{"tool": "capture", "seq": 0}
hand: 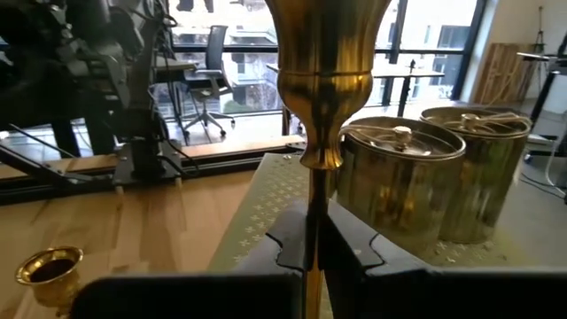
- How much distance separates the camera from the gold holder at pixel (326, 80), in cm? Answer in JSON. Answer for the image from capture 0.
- {"result_cm": 7.6}
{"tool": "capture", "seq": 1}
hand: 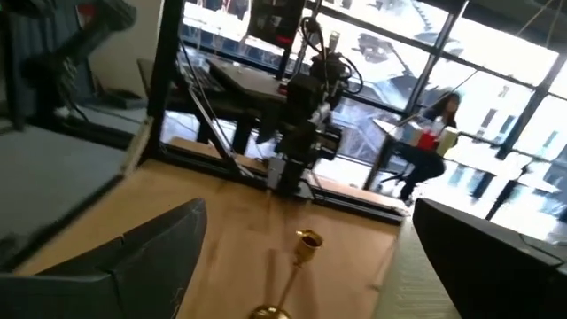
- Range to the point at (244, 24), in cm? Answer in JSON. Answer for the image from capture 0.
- {"result_cm": 324.2}
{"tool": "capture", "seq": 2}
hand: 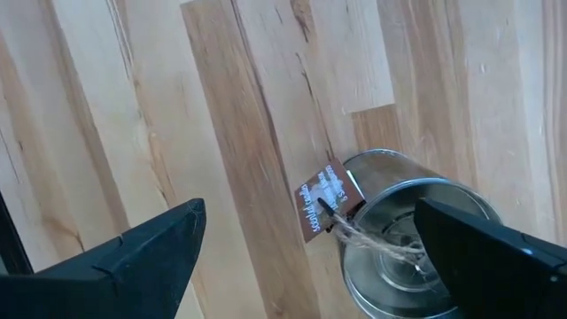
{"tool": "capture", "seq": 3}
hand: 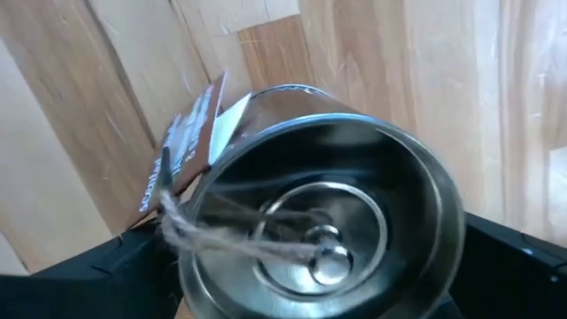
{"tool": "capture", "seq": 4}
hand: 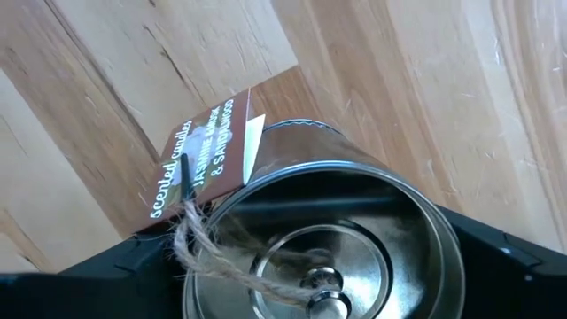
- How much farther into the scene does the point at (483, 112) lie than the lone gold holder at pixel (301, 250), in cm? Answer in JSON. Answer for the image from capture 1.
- {"result_cm": 335.9}
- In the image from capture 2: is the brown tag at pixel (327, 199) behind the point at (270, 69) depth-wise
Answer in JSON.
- {"result": false}
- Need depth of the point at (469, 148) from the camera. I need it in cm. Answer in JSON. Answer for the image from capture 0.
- {"result_cm": 20.4}
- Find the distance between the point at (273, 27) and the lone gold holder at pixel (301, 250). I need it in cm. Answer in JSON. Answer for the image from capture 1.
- {"result_cm": 123.2}
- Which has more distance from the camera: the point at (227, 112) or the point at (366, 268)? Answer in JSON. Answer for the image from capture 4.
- {"result": "point at (227, 112)"}
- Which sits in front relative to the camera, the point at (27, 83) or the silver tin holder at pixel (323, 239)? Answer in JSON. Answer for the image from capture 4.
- {"result": "silver tin holder at pixel (323, 239)"}
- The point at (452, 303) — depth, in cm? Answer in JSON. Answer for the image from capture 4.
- {"result_cm": 7.9}
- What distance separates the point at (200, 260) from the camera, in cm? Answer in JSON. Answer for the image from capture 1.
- {"result_cm": 46.6}
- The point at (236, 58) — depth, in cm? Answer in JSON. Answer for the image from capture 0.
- {"result_cm": 334.6}
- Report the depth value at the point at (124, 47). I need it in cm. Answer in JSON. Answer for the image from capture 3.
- {"result_cm": 13.3}
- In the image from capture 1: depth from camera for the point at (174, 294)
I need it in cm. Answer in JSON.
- {"result_cm": 8.2}
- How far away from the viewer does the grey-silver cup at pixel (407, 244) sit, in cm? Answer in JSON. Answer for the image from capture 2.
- {"result_cm": 13.0}
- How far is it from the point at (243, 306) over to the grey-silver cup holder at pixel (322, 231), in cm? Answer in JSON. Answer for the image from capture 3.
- {"result_cm": 3.1}
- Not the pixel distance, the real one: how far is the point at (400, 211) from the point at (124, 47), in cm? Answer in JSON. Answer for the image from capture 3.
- {"result_cm": 13.8}
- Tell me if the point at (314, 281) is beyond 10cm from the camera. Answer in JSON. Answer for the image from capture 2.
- {"result": true}
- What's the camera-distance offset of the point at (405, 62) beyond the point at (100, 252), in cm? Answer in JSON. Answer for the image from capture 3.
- {"result_cm": 8.5}
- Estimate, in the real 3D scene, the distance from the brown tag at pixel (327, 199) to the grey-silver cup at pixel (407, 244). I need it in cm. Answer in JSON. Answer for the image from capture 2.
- {"result_cm": 4.2}
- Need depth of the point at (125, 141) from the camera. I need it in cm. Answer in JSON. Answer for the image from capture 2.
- {"result_cm": 21.8}
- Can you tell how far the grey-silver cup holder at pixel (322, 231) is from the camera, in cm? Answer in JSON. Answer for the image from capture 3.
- {"result_cm": 7.3}
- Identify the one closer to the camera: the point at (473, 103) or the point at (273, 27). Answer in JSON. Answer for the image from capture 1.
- {"result": "point at (273, 27)"}
